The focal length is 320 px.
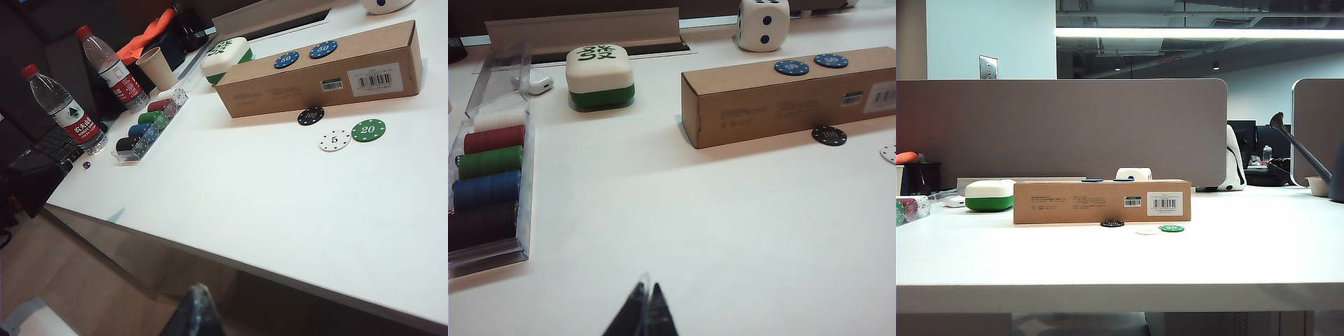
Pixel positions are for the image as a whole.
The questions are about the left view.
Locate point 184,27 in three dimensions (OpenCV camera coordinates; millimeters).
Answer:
(-131, -420, 964)

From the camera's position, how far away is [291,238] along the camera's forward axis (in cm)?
33.1

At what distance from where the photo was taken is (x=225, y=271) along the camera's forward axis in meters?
1.149

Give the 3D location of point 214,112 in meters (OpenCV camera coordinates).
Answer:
(-0.026, -0.106, 0.622)

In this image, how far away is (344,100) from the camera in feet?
1.451

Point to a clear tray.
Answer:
[150,130]

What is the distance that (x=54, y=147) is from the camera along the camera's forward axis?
35.69 inches

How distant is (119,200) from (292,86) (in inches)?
13.59

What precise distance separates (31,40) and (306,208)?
9.249 feet

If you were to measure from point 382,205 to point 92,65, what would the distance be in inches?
28.80

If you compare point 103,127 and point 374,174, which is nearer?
point 374,174

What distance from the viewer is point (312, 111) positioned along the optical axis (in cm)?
46.6

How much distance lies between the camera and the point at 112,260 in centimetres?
143.1

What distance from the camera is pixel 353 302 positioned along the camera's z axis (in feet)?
0.881

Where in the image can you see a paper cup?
[156, 68]

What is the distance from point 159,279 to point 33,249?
1144 mm

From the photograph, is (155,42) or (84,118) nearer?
(84,118)

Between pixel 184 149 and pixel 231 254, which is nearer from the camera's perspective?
pixel 231 254

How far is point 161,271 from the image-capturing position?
1.295 m

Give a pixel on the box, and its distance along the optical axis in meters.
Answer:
(322,70), 0.425 meters
